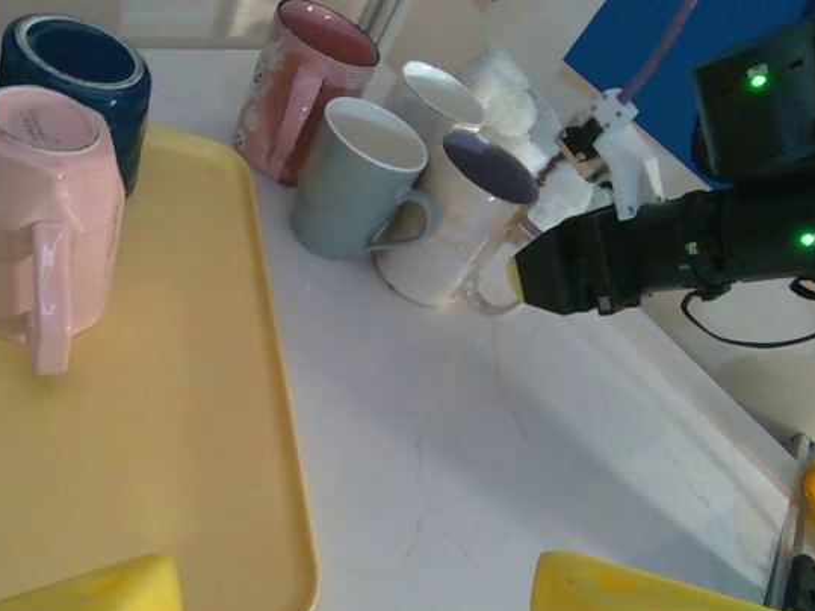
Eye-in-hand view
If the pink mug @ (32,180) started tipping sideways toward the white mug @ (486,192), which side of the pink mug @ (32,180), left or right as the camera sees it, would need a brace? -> Right.
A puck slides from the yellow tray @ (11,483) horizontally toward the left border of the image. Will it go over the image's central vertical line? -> No.
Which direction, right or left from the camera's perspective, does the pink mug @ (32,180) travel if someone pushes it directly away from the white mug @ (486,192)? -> Left.
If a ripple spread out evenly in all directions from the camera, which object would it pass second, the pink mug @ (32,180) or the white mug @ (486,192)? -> The white mug.
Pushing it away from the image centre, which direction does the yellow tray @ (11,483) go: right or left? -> Left.
